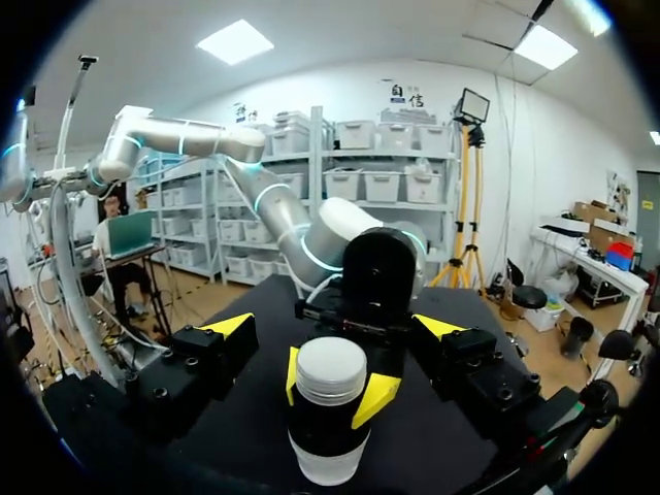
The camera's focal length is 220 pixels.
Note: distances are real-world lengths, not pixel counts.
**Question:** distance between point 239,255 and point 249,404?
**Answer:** Best guess: 2.20 m.

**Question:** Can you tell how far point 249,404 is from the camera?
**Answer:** I'd estimate 0.23 m.

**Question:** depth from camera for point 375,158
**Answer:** Its depth is about 1.82 m.

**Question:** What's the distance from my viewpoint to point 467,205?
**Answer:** Approximately 1.84 m.

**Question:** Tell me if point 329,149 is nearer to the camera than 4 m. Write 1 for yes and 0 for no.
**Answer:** 1

